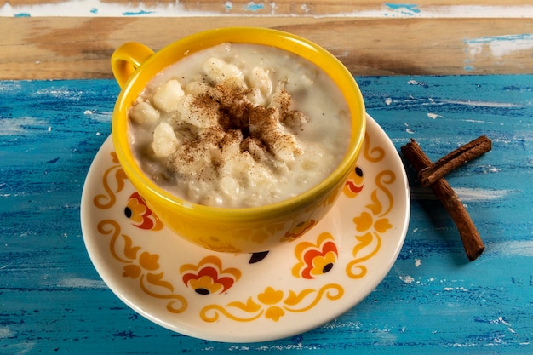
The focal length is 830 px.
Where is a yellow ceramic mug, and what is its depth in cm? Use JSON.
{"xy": [217, 218], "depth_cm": 34.8}
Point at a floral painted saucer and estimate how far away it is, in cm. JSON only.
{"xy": [249, 277], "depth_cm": 38.4}
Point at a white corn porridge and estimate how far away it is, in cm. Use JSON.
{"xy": [239, 127], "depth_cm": 39.6}
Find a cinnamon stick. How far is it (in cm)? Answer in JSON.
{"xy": [448, 202], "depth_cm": 42.3}
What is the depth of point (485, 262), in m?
0.410
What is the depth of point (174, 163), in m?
0.375
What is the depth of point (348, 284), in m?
0.377
